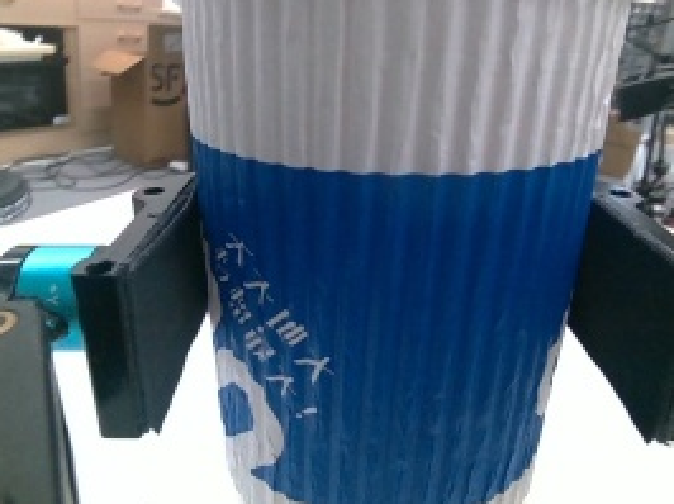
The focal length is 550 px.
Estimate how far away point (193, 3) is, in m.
0.073
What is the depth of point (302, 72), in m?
0.064
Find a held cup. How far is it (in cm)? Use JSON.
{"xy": [401, 221], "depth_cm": 6.7}
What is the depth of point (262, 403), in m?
0.084
